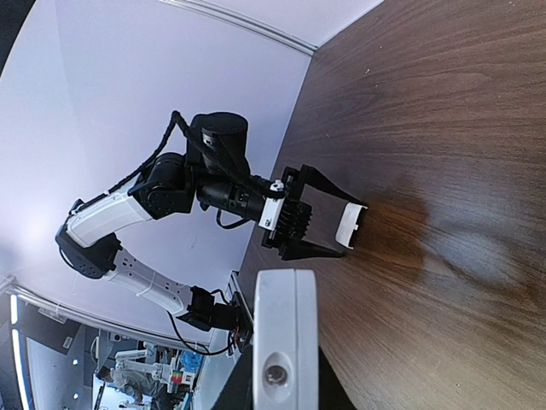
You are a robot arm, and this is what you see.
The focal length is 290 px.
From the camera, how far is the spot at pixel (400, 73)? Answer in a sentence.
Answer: It's roughly 349 millimeters from the lens.
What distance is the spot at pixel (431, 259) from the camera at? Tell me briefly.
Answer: Maybe 233 millimeters.
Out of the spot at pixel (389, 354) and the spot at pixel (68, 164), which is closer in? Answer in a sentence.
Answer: The spot at pixel (389, 354) is closest.
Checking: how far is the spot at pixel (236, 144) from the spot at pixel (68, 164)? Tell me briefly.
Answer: About 662 millimeters apart.
